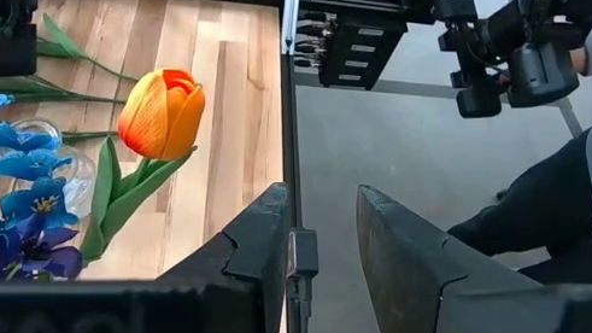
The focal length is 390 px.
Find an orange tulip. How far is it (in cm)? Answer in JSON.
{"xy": [159, 120], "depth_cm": 16.4}
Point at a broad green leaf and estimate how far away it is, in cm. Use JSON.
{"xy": [109, 169], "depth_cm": 19.3}
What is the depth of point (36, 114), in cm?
49.0
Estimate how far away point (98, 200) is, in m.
0.199
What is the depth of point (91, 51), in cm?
55.2
